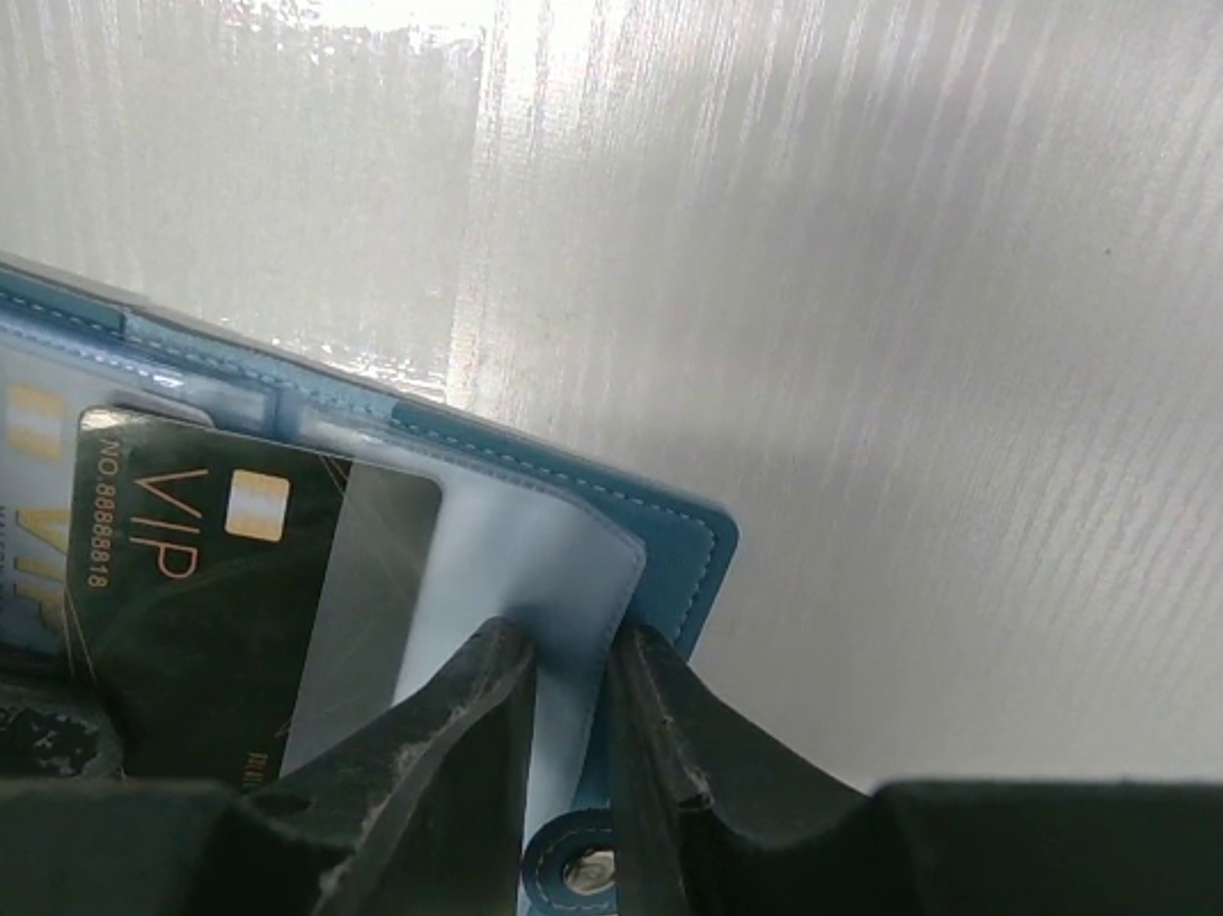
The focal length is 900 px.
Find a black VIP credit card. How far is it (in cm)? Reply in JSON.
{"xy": [211, 537], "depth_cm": 14.3}
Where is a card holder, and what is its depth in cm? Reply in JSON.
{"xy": [557, 543], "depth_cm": 14.5}
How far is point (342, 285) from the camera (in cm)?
13.6
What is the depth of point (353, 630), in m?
0.154
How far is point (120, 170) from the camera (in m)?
0.130
